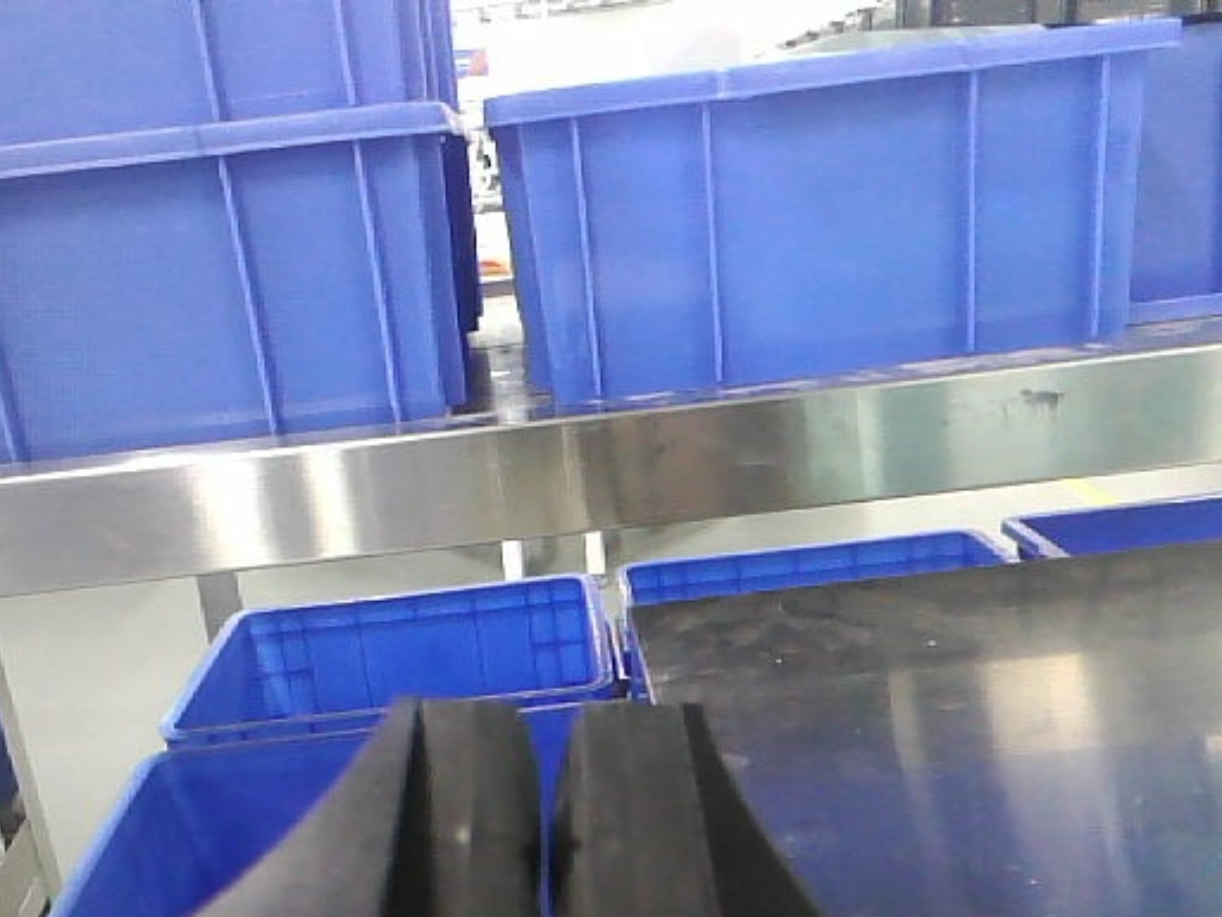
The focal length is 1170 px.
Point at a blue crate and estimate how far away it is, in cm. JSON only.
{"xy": [808, 215], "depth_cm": 61.6}
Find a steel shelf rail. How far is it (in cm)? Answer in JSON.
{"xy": [1194, 394], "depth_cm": 57.6}
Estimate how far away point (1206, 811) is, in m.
0.389
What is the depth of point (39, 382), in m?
0.607
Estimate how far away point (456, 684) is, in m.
1.349
